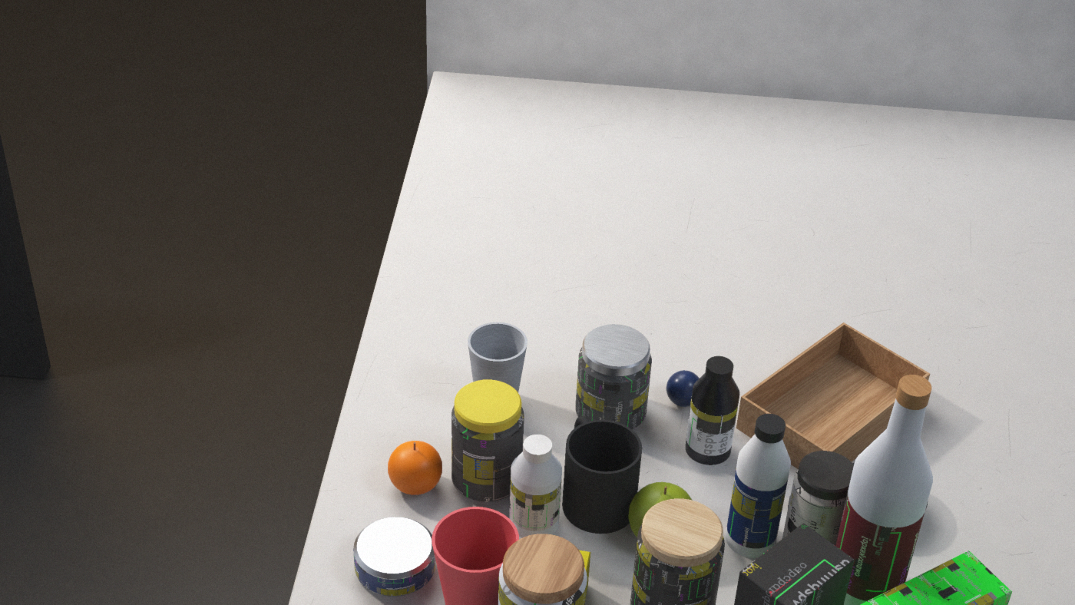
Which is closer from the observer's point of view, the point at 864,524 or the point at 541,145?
the point at 864,524

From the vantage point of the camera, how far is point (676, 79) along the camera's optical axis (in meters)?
2.398

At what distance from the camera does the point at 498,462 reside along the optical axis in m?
1.696

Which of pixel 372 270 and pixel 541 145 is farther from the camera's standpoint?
pixel 372 270

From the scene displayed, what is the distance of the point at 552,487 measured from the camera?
5.427ft

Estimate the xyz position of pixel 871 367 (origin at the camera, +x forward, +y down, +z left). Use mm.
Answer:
(1914, 78, -403)

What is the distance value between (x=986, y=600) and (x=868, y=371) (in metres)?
0.436

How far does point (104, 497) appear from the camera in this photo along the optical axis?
2.666m

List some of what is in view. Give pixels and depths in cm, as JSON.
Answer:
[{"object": "jar", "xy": [613, 375], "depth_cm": 176.8}, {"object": "ball", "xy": [681, 387], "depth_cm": 184.0}]

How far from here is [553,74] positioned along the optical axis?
2.413 metres

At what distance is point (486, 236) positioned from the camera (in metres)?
2.111

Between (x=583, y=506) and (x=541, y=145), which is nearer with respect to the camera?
(x=583, y=506)

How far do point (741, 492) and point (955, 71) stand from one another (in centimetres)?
97.7

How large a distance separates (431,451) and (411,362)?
21.2 cm

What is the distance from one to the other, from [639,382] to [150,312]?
4.998ft

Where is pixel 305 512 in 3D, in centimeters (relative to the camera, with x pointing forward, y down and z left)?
(265.5, 35.2, 38.8)

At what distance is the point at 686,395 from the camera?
1.840 meters

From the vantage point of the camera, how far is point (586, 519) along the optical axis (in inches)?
66.89
